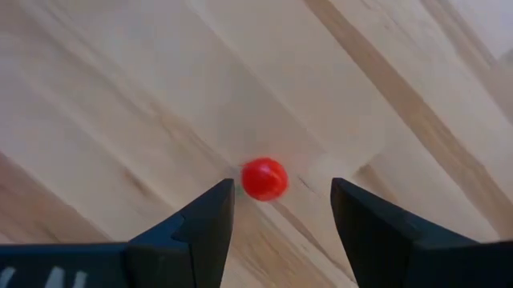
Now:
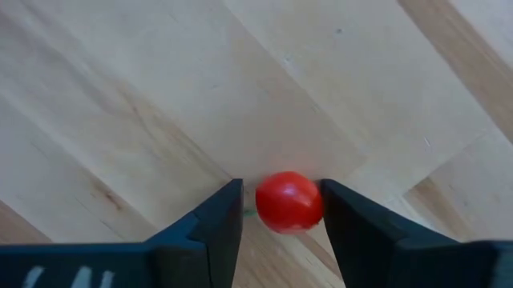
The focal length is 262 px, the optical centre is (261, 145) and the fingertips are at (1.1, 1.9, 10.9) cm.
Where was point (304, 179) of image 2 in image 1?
[277, 163]
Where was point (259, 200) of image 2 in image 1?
[244, 177]
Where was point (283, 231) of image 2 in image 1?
[261, 199]
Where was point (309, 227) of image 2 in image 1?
[279, 196]
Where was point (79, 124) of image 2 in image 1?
[118, 128]
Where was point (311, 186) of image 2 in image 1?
[281, 168]
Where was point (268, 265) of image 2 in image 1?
[258, 232]
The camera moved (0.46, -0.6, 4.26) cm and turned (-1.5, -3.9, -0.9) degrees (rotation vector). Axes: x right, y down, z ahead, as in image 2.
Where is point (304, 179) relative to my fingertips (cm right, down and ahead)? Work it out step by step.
Same point in image 1: (277, 163)
Lens distortion: small
Without the rotation = (277, 163) rotated by (1.5, 3.9, 0.9) degrees = (295, 157)
Disparity in y = 157 - 179 = -22 px
Pixels from centre = 157 - 145 = 12 px
Depth = (focal length * move down - pixels from centre * move ahead) / disparity = (262 * (-0.6) - 12 * 4.26) / (-22) = (-157.2 - 51.12) / (-22) = -208.32 / (-22) = 9.5 cm
Right of the camera = (x - centre x) * depth / focal length = (304 - 261) * 9.5 / 262 = 1.6 cm
Down from the camera = (y - centre y) * depth / focal length = (179 - 145) * 9.5 / 262 = 1.2 cm
From the fingertips = (right, down, depth) - fingertips = (1.6, 1.2, 9.5) - (1.1, 1.9, 10.9) = (0.5, -0.7, -1.4) cm
Between the fingers? maybe
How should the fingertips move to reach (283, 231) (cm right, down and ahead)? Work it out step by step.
Same point in image 1: (261, 199)
Lens distortion: small
Without the rotation = (261, 199) rotated by (1.5, 3.9, 0.9) degrees = (278, 192)
Disparity in y = 192 - 231 = -39 px
Pixels from centre = 192 - 145 = 47 px
Depth = (focal length * move down - pixels from centre * move ahead) / disparity = (262 * (-0.6) - 47 * 4.26) / (-39) = (-157.2 - 200.22) / (-39) = -357.42 / (-39) = 9.2 cm
Right of the camera = (x - centre x) * depth / focal length = (283 - 261) * 9.2 / 262 = 0.8 cm
Down from the camera = (y - centre y) * depth / focal length = (231 - 145) * 9.2 / 262 = 3.0 cm
From the fingertips = (right, down, depth) - fingertips = (0.8, 3.0, 9.2) - (1.1, 1.9, 10.9) = (-0.3, 1.1, -1.7) cm
Between the fingers? yes
